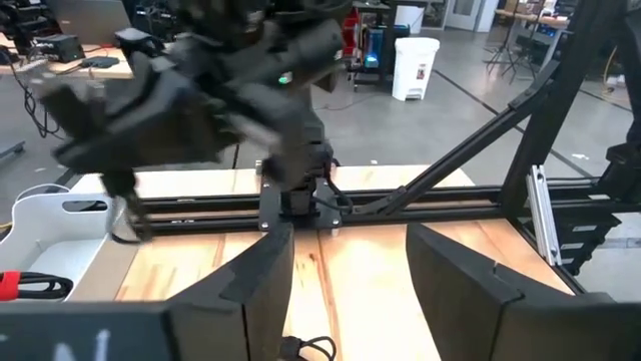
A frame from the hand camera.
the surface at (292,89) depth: 0.24 meters.
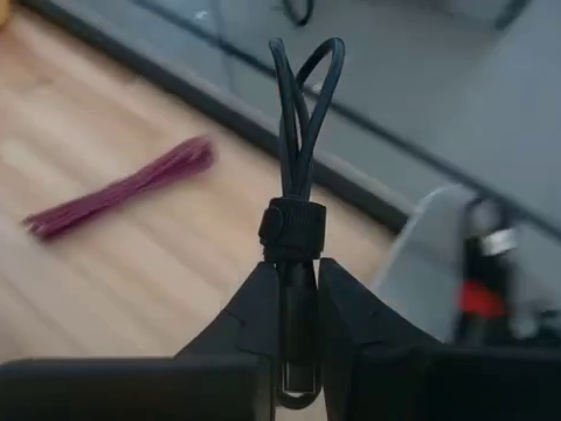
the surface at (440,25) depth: 2.09 meters.
